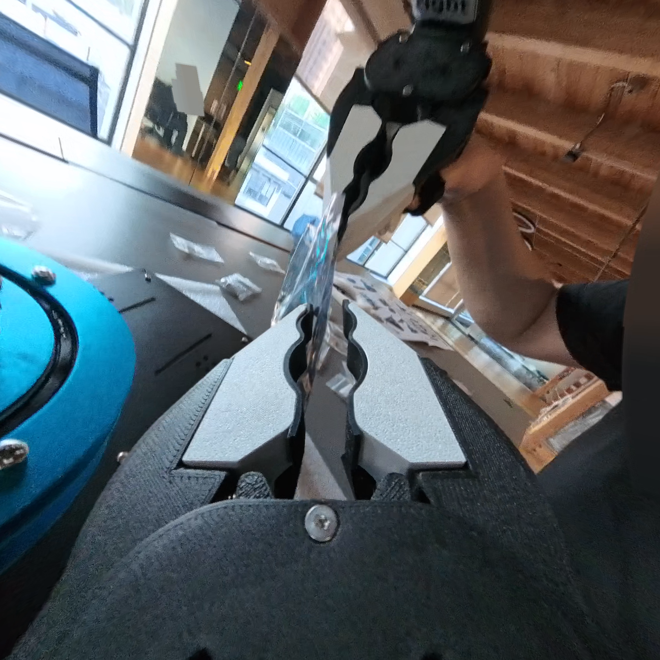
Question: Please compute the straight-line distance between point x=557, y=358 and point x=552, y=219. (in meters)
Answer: 6.24 m.

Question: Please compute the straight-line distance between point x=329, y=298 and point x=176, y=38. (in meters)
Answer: 3.29 m.

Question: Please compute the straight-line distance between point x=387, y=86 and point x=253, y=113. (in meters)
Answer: 3.57 m.

